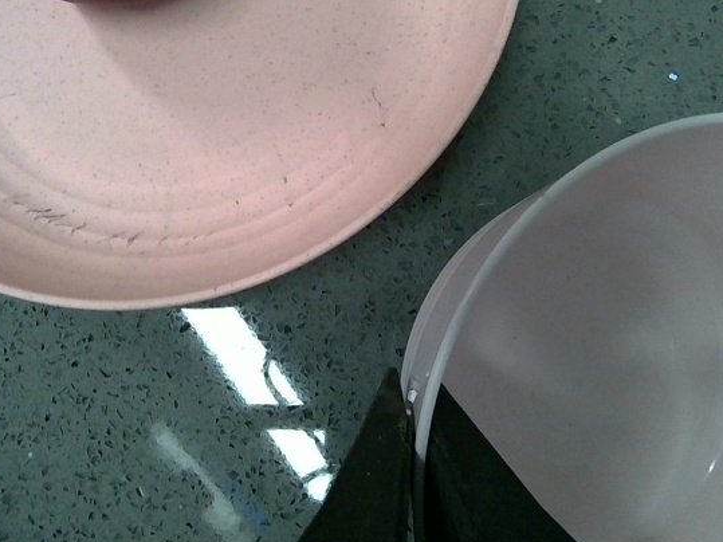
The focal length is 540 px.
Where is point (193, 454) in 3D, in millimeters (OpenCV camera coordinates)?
(-53, 58, 167)

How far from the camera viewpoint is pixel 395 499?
69mm

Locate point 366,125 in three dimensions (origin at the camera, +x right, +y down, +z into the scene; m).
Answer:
(0.002, -0.046, 0.168)

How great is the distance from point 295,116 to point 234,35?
0.117 feet

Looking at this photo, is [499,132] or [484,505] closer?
[484,505]

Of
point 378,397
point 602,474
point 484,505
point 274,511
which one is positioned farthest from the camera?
point 274,511

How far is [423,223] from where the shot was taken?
171mm

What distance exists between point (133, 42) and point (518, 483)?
6.99 inches

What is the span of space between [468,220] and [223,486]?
0.371 ft

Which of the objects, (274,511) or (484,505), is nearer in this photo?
(484,505)

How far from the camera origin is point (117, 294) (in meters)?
0.145

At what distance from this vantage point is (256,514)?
0.164 meters

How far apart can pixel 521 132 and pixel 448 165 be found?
2.6 cm

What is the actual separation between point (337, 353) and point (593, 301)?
0.076 metres

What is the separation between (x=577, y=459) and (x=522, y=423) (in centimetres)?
1.8

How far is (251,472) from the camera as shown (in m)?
0.166

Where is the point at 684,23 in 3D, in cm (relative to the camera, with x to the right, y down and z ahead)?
(10.6, -8.1, 17.4)

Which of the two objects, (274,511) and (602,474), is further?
(274,511)

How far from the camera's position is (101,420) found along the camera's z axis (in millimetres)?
169

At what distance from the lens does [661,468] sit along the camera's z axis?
14.4 centimetres

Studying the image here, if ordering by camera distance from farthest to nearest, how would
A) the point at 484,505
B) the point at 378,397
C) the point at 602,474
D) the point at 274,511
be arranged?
the point at 274,511, the point at 602,474, the point at 378,397, the point at 484,505

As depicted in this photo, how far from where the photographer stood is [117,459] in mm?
168

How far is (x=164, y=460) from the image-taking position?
167 millimetres
